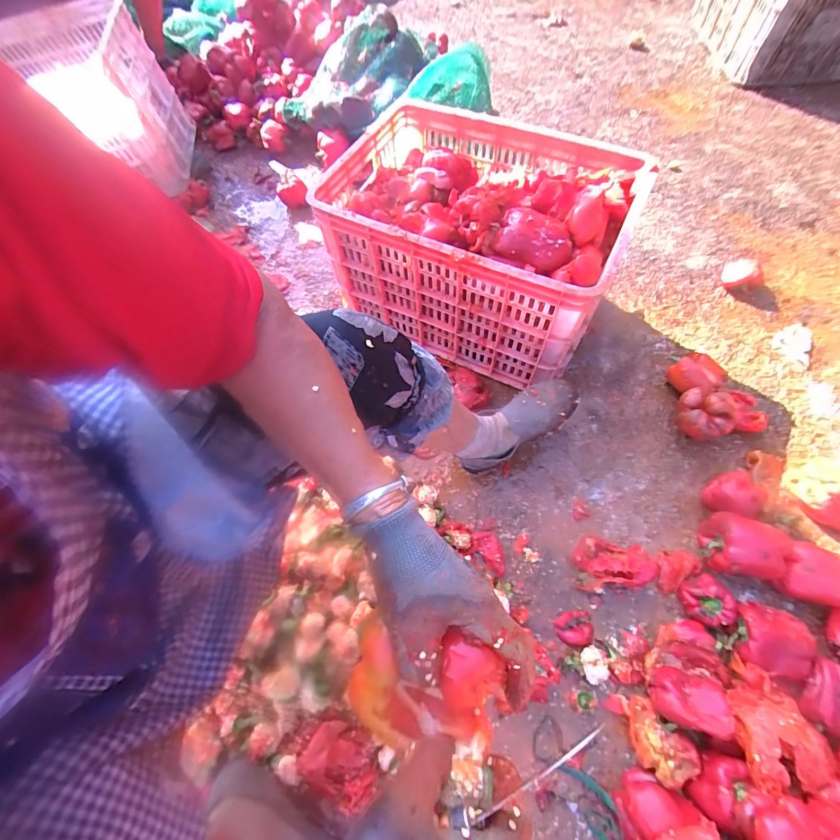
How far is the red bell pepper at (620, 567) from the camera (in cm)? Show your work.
Edges: (572, 561), (657, 562)
Actual size ≈ 13.9 cm
Size in pixels = sqrt((657 - 572)^2 + (562 - 561)^2) = 85 px
Focal length ≈ 400 px
Depth = focal length * actual size / size in pixels = 400 * 13.9 / 85 = 65.4 cm
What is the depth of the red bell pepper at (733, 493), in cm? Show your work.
Edges: (700, 493), (766, 493)
Actual size ≈ 11.3 cm
Size in pixels = 766 - 700 = 66 px
Depth = focal length * actual size / size in pixels = 400 * 11.3 / 66 = 68.5 cm
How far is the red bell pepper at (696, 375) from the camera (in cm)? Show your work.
Edges: (667, 382), (726, 372)
Actual size ≈ 11.7 cm
Size in pixels = sqrt((726 - 667)^2 + (382 - 372)^2) = 60 px
Depth = focal length * actual size / size in pixels = 400 * 11.7 / 60 = 78.0 cm
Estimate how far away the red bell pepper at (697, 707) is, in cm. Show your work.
Edges: (648, 690), (735, 719)
Actual size ≈ 12.4 cm
Size in pixels = sqrt((735 - 648)^2 + (719 - 690)^2) = 92 px
Depth = focal length * actual size / size in pixels = 400 * 12.4 / 92 = 53.9 cm
